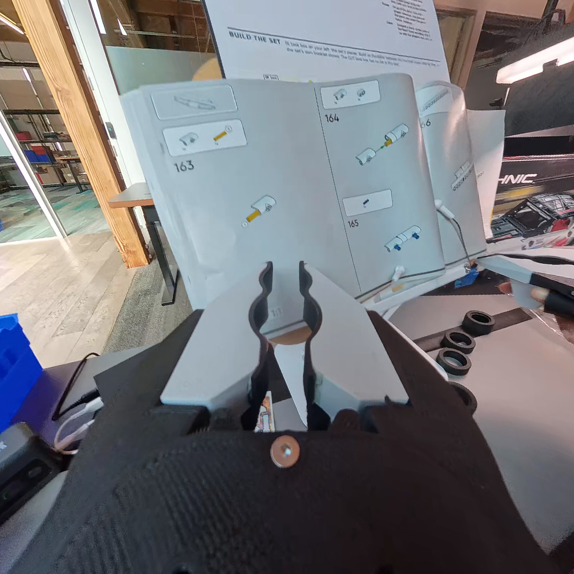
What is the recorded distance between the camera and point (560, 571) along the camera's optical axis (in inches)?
7.61

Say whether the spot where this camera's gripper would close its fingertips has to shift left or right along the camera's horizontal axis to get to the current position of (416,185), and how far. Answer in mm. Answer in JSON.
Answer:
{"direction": "right", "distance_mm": 126}

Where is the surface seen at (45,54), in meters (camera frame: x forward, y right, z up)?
(1.491, -1.493, 1.441)

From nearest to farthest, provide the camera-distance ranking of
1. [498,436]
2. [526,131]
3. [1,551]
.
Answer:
[1,551]
[498,436]
[526,131]

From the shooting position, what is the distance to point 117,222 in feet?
6.625

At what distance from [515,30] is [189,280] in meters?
6.368

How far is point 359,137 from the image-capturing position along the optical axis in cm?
21.7

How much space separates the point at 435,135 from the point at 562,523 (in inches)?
15.05

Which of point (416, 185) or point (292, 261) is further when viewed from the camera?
point (416, 185)

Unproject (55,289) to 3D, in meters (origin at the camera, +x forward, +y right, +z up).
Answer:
(1.940, -1.865, -0.018)

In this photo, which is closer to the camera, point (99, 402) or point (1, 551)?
point (1, 551)

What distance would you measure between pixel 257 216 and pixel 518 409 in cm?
39.9

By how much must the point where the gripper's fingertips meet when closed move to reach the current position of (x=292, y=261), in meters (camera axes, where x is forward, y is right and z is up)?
(0.044, 0.004, 0.007)

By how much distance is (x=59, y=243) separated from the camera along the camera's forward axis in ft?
9.459

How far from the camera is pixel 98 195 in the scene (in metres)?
1.897

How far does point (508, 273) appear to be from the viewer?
27.3 centimetres

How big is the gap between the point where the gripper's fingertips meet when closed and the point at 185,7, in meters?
5.893

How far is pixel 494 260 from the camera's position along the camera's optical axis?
0.942 feet

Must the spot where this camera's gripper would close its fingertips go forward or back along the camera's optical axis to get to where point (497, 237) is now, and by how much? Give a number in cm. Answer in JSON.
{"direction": "forward", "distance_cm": 29.5}

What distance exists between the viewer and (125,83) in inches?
104.93

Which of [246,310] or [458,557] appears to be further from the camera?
[246,310]

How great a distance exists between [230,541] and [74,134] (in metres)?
2.495

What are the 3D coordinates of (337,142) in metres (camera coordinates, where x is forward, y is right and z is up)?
(0.212, 0.045, 0.127)

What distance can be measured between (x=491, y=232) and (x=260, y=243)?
0.422m

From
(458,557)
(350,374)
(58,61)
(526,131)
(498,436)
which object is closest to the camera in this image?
(458,557)

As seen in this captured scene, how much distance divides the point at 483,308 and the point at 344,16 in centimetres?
52.0

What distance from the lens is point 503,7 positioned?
3341 millimetres
